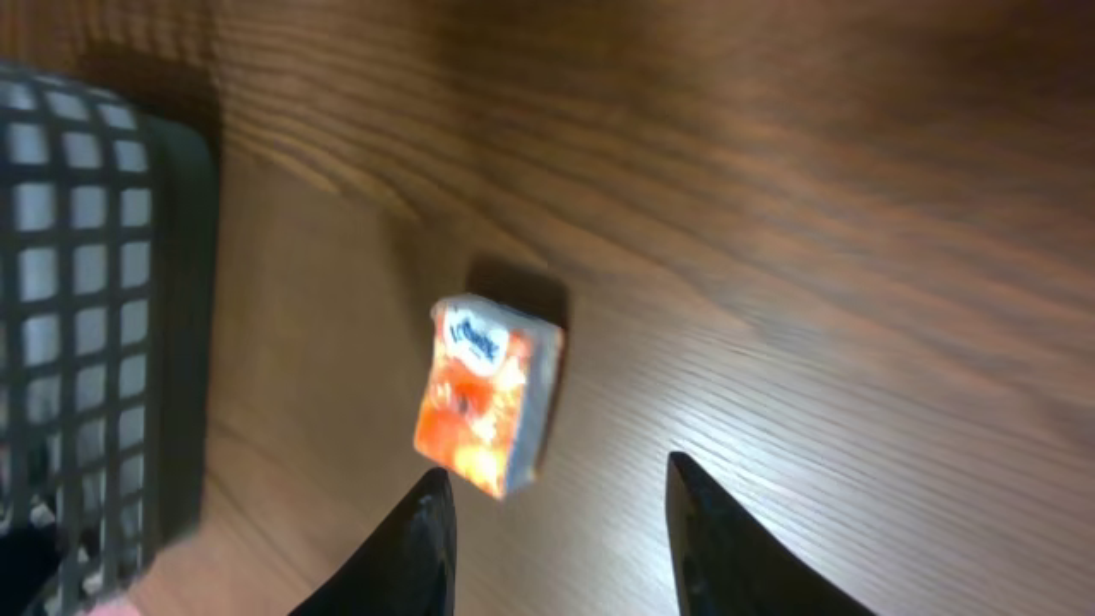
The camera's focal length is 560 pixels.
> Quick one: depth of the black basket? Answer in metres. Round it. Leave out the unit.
0.30
